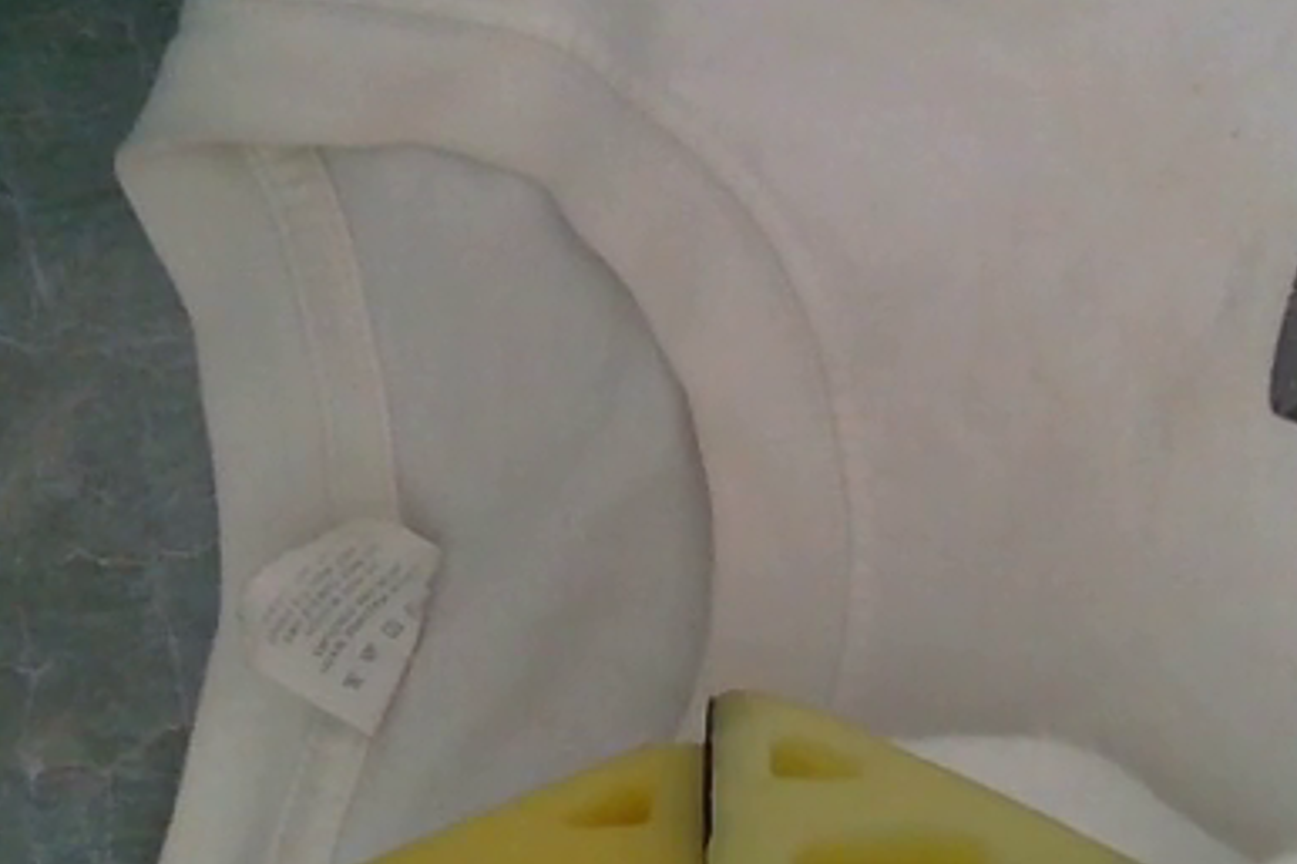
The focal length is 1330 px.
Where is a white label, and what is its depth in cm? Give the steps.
Pixel: (330, 616)
Opposite edges: (296, 691), (380, 522)
Size in the image = √((380 - 296)² + (691 - 522)²) = 189 px
True size ≈ 2.9 cm
Distance from the camera = focal length × true size / size in the image = 1330 × 2.9 / 189 = 20.4 cm
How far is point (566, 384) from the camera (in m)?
0.208
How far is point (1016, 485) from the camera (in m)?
0.209
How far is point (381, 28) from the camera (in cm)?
20.8
